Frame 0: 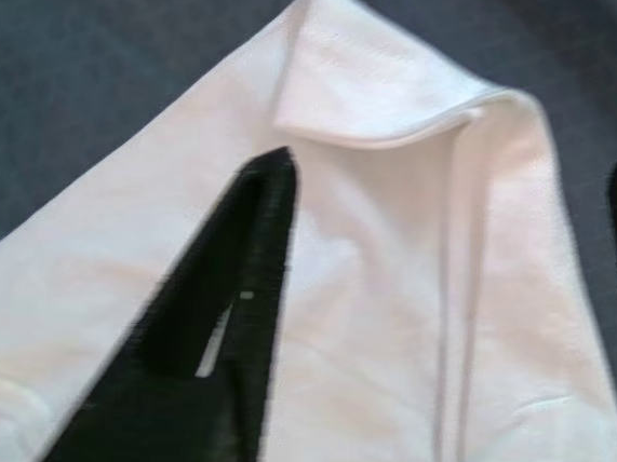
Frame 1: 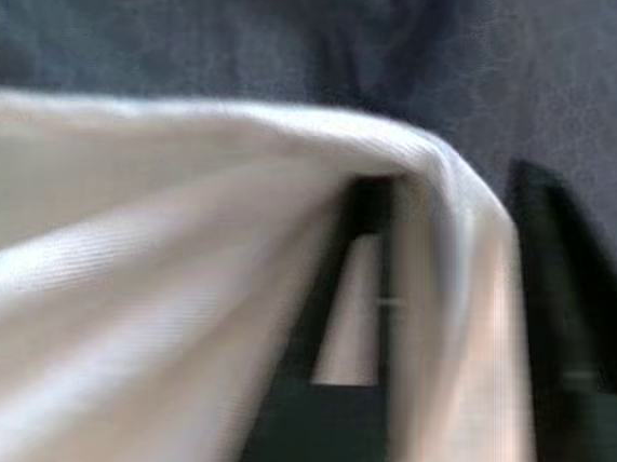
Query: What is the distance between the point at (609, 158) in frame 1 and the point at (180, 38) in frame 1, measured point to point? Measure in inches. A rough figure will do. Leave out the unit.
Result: 5
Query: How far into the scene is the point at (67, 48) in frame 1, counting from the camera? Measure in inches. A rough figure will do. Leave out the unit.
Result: 5
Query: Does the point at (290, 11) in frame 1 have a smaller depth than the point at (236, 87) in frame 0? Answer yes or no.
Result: Yes.
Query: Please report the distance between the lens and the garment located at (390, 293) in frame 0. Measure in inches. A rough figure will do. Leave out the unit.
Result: 7
